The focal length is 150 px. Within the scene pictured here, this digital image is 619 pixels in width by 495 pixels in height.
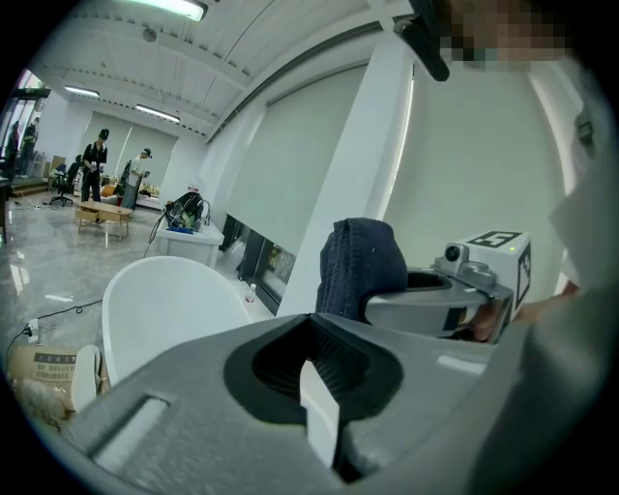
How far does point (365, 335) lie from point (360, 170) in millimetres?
523

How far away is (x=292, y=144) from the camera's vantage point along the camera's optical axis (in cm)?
100.2

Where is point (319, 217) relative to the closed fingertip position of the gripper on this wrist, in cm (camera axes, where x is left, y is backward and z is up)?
(-2.9, -43.8, 16.1)

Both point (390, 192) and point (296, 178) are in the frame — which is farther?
point (296, 178)

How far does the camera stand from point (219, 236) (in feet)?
3.633

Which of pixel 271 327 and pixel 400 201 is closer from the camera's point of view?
pixel 271 327

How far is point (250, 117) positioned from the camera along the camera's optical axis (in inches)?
58.95

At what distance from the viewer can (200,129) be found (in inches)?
119.74

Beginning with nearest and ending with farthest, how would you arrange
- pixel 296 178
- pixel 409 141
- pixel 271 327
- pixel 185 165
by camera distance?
pixel 271 327 → pixel 409 141 → pixel 296 178 → pixel 185 165

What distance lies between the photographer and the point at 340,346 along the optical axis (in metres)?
0.071

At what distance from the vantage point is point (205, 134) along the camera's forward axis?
3.342 meters

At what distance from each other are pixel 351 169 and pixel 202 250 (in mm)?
1206

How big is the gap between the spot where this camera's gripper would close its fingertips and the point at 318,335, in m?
0.020

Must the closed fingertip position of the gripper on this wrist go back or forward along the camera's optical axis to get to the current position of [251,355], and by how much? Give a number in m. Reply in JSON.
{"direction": "back", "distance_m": 0.057}

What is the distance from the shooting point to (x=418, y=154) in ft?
1.572

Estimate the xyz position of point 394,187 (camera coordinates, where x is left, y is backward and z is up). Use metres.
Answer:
(-0.353, -0.538, 0.244)

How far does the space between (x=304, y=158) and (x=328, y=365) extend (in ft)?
3.421

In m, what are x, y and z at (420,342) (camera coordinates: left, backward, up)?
(-0.054, -0.054, -0.048)

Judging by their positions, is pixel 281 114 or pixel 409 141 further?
pixel 281 114

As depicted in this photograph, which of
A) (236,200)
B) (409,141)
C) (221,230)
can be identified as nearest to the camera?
(409,141)

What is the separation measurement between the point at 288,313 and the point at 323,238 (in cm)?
35.4

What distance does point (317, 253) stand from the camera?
53.3cm

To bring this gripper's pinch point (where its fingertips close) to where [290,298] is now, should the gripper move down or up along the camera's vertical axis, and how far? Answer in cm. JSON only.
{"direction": "down", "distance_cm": 17.1}

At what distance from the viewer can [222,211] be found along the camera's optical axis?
1665 millimetres

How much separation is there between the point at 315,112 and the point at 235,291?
4.655ft

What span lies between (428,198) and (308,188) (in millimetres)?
613

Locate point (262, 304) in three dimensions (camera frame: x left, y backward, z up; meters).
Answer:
(0.385, -1.111, -0.482)
